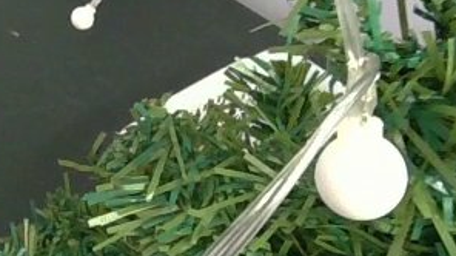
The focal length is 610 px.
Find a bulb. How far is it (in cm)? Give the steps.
Location: (362, 175)
Edges: (336, 137), (385, 214)
Span in the image = √((385 - 336)² + (214 - 137)²) = 91 px
Real span ≈ 1.6 cm
Depth = focal length × real span / span in the image = 610 × 1.6 / 91 = 10.7 cm
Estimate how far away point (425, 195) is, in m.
0.13
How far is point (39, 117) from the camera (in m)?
0.61
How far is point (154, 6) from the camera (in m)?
0.80
